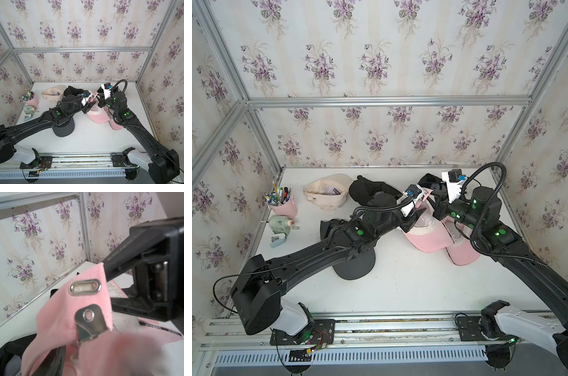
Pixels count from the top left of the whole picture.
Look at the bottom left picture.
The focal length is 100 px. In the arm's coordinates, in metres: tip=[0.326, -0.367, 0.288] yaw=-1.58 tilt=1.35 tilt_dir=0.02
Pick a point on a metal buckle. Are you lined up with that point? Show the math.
Metal buckle: pixel (90, 319)
Where the gripper would land if lowered vertically: (91, 341)
Error right in the picture ≈ 0.004 m
Error up in the picture ≈ -0.008 m, ignoring height (the point only appears above the landing spot because of the viewpoint)
Picture right, in the arm's axes = (cos(yaw), sin(yaw)) = (cos(-1.58), sin(-1.58)) = (-0.009, -1.000)
Picture up, in the arm's axes = (-sin(yaw), cos(yaw)) = (1.000, -0.009)
Move = error right · picture right + error up · picture up = 0.004 · (-0.009, -1.000) + (-0.008) · (1.000, -0.009) = (-0.008, -0.004) m
New position = tip + move = (0.326, -0.367) + (-0.008, -0.004) = (0.318, -0.371) m
Length of the move = √((-0.008)² + (-0.004)²) = 0.009 m
Lined up (within 0.02 m)? 0.009 < 0.02, so yes
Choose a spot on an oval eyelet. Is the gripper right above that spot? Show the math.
Oval eyelet: pixel (84, 287)
Where the gripper would land if lowered vertically: (91, 341)
Error right in the picture ≈ 0.001 m
Error up in the picture ≈ 0.011 m
Picture right, in the arm's axes = (cos(yaw), sin(yaw)) = (cos(-1.58), sin(-1.58)) = (-0.009, -1.000)
Picture up, in the arm's axes = (-sin(yaw), cos(yaw)) = (1.000, -0.009)
Move = error right · picture right + error up · picture up = 0.001 · (-0.009, -1.000) + 0.011 · (1.000, -0.009) = (0.011, -0.001) m
New position = tip + move = (0.326, -0.367) + (0.011, -0.001) = (0.337, -0.368) m
Length of the move = √(0.011² + (-0.001)²) = 0.011 m
Lined up (within 0.02 m)? 0.011 < 0.02, so yes
